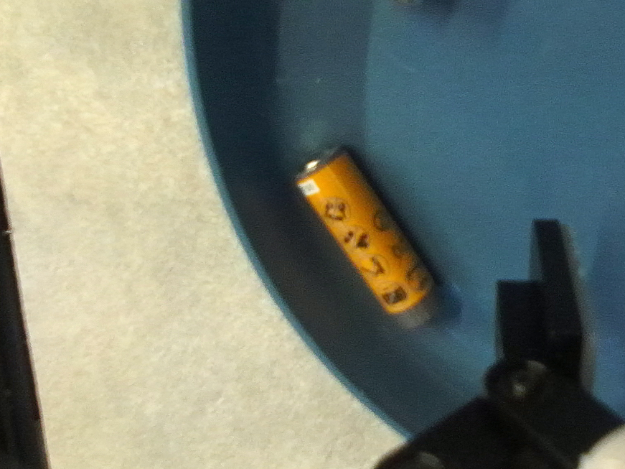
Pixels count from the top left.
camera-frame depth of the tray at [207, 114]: 17 cm
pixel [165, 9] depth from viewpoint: 19 cm
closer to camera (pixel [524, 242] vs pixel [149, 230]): pixel [524, 242]
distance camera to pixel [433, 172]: 18 cm
